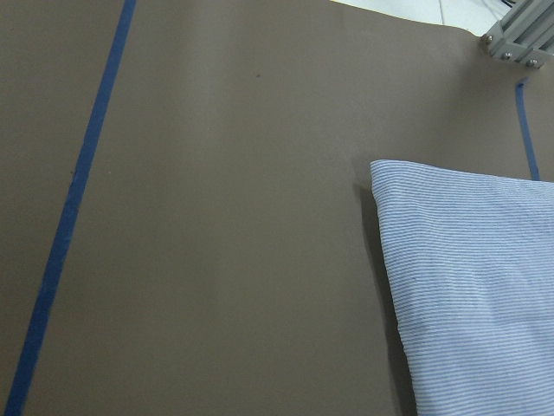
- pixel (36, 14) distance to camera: 32.9 cm
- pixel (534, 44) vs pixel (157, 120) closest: Pixel (157, 120)
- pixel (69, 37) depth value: 32.8 cm
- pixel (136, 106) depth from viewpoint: 31.7 cm
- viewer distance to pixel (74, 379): 23.8 cm
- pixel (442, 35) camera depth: 43.4 cm
